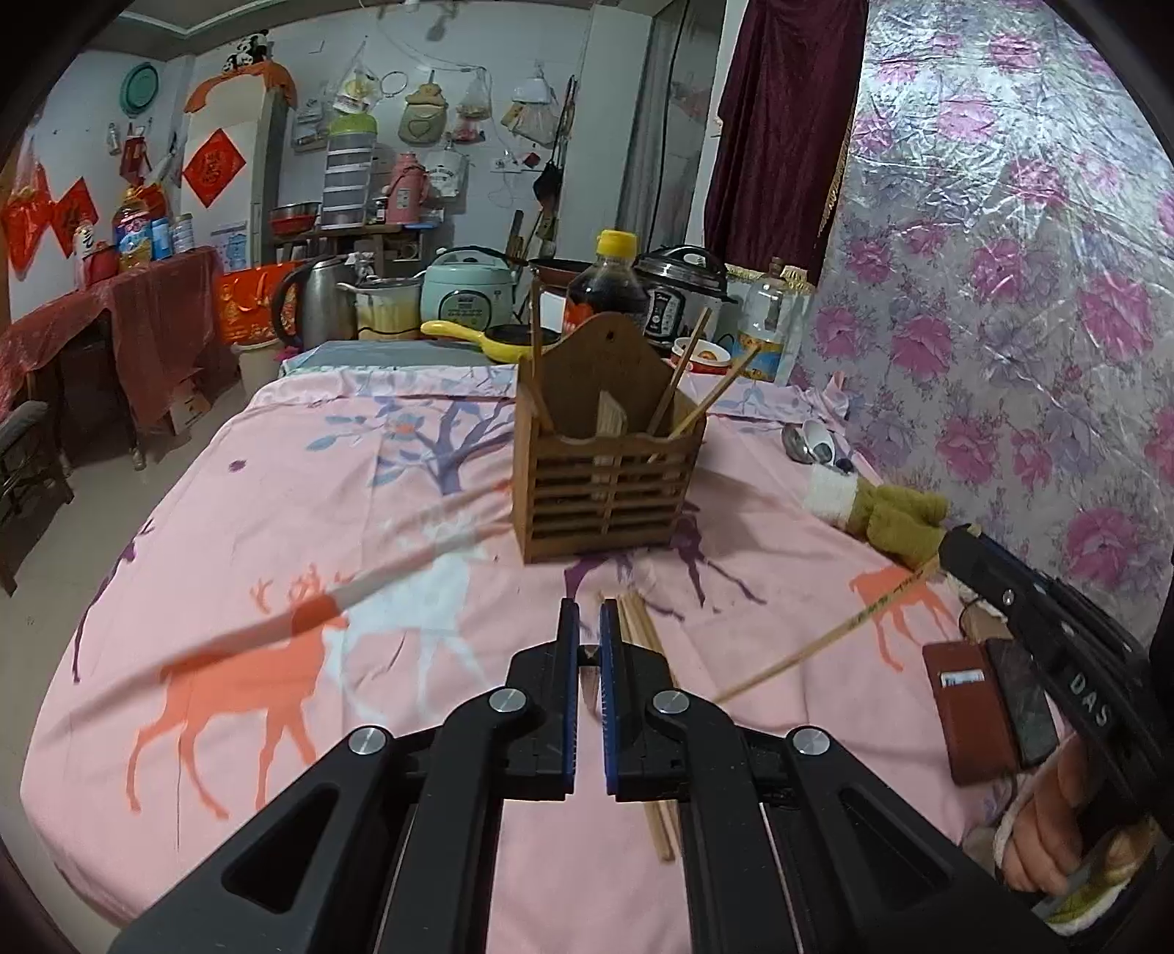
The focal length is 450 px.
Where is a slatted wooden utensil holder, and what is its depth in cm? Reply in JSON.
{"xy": [585, 492], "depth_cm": 35.9}
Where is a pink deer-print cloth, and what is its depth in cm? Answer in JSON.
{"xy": [328, 577], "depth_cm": 31.8}
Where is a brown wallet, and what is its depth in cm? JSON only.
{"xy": [955, 674], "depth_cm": 29.2}
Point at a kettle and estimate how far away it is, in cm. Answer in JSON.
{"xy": [323, 316], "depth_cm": 83.6}
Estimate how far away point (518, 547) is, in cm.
39.2
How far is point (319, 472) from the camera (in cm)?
43.1
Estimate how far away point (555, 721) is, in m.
0.071
